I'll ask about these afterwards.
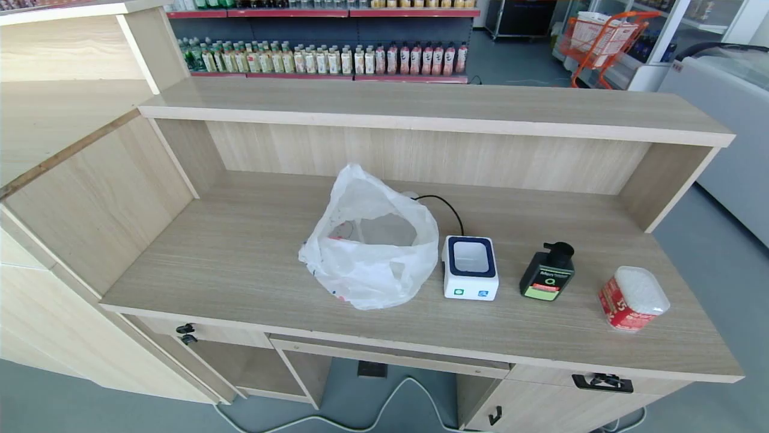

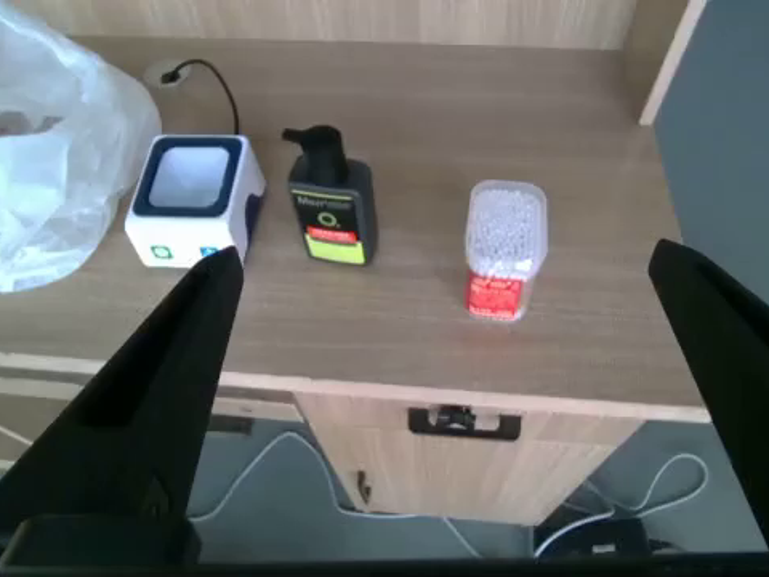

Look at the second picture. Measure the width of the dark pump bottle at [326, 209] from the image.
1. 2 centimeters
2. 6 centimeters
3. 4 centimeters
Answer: 2.
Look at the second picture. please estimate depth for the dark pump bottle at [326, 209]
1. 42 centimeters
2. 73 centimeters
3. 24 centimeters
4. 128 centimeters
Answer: 1.
